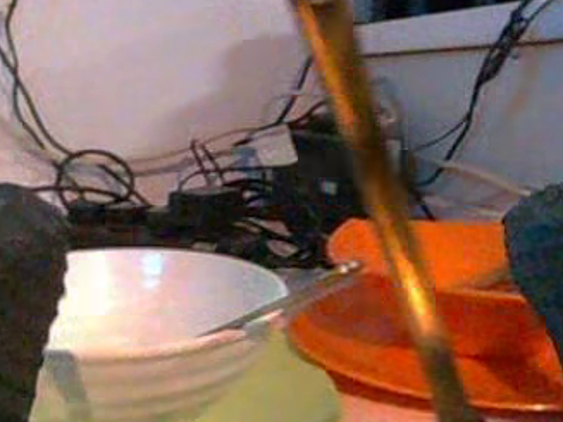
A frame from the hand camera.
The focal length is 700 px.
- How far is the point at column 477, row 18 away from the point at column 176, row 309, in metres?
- around 0.441 metres
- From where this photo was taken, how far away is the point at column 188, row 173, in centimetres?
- around 86.2 centimetres
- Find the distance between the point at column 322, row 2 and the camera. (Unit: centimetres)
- around 8.1 centimetres
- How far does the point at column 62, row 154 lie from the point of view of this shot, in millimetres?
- around 794 millimetres
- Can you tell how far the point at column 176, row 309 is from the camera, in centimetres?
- around 34.0 centimetres
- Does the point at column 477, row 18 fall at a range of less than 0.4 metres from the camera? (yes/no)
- no
